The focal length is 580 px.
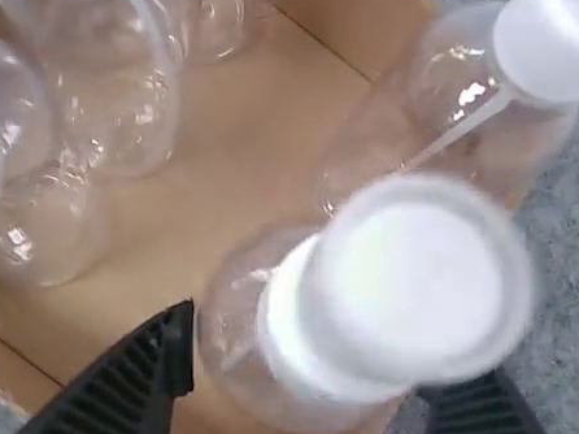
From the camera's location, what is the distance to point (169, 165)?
0.769 feet

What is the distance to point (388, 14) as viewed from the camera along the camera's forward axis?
22.7 centimetres

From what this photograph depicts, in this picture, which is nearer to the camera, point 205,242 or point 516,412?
point 516,412

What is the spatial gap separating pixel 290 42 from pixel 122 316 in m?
0.13

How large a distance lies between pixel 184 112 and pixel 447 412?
0.567ft

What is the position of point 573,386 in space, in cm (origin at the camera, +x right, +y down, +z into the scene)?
(11.6, 6.9, 24.3)

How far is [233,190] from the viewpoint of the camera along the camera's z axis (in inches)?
9.39

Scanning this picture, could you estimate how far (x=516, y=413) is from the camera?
96 millimetres

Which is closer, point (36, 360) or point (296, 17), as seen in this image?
point (36, 360)

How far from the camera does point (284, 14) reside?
25.3 centimetres

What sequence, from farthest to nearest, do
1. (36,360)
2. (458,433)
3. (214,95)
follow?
(214,95) > (36,360) > (458,433)

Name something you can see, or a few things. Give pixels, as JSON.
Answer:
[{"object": "spray-topped bottle", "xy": [399, 274]}]

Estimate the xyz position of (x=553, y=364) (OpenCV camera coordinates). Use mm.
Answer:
(108, 61, 244)

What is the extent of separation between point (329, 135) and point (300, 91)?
23 mm

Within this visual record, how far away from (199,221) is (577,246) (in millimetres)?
165

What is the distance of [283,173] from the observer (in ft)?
0.80

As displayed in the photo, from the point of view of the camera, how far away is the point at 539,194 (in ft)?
0.87

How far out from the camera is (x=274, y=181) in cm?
24.3
